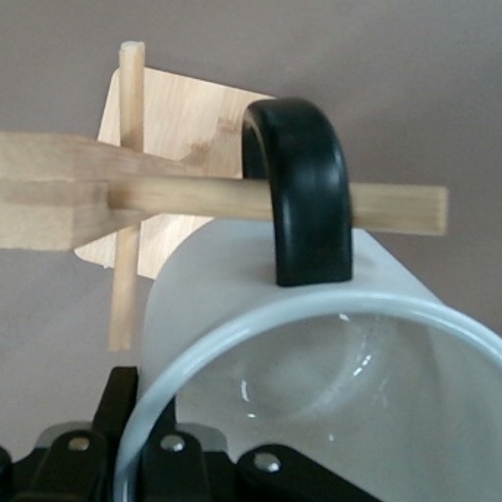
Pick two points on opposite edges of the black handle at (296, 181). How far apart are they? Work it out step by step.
True span: about 4.2 cm
Edges: (286, 98), (309, 283)
Span in pixels = sqrt((309 - 286)^2 + (283 - 98)^2) = 186 px
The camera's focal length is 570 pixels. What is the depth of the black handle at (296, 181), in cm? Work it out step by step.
Distance = focal length * true span / span in pixels = 570 * 4.2 / 186 = 12.9 cm
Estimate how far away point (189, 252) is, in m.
0.19
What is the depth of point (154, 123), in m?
0.45
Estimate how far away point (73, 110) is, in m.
0.47
